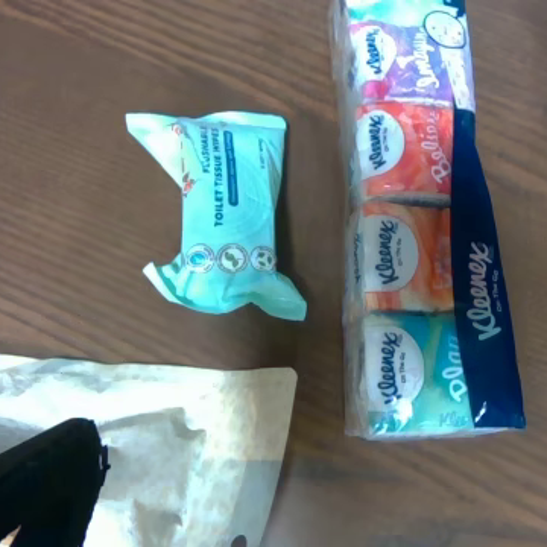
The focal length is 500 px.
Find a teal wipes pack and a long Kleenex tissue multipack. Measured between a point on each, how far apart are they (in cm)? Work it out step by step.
Teal wipes pack: at (219, 151), depth: about 24.9 cm
Long Kleenex tissue multipack: at (432, 369), depth: about 20.9 cm
Gap in the image plane: about 14.3 cm
Depth gap = 24.9 - 20.9 = 4.0 cm
Total distance = sqrt(gap in the image plane^2 + depth gap^2) = sqrt(14.3^2 + 4.0^2) = 14.8 cm
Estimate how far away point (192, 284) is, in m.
0.23
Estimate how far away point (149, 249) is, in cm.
27.4
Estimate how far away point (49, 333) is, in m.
0.26
